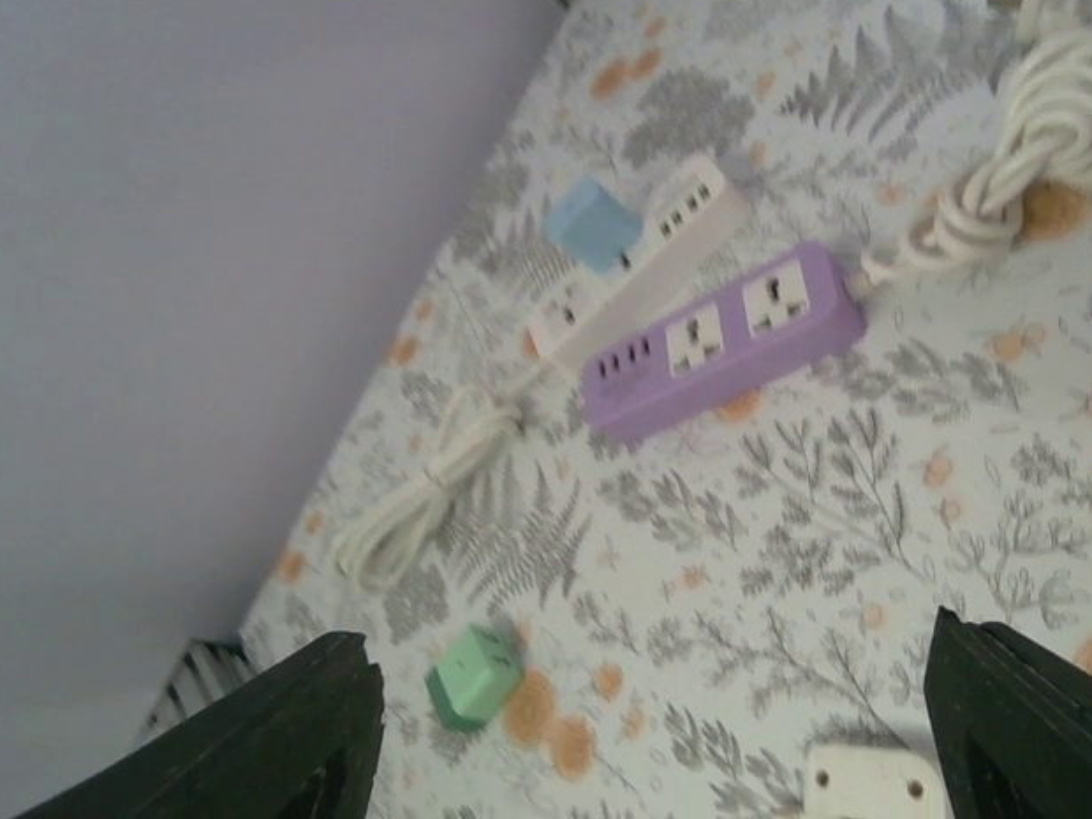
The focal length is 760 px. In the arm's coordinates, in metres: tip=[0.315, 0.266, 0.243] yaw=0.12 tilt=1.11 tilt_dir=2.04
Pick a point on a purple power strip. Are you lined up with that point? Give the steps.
Purple power strip: at (723, 340)
Where the gripper would land if lowered vertically: (1070, 802)
Error right in the image ≈ -0.102 m
Error up in the image ≈ 0.213 m
Image right, in the arm's axes = (cos(yaw), sin(yaw)) = (cos(0.12), sin(0.12)) = (0.993, 0.120)
Image up, in the arm's axes = (-sin(yaw), cos(yaw)) = (-0.120, 0.993)
Move = error right × image right + error up × image up = -0.102 × (0.993, 0.120) + 0.213 × (-0.120, 0.993) = (-0.127, 0.199) m
Target = tip + move = (0.315, 0.266) + (-0.127, 0.199) = (0.188, 0.465) m
Distance to move = √((-0.127)² + 0.199²) = 0.236 m
Lined up (within 0.02 m)? 0.236 ≥ 0.02, so no
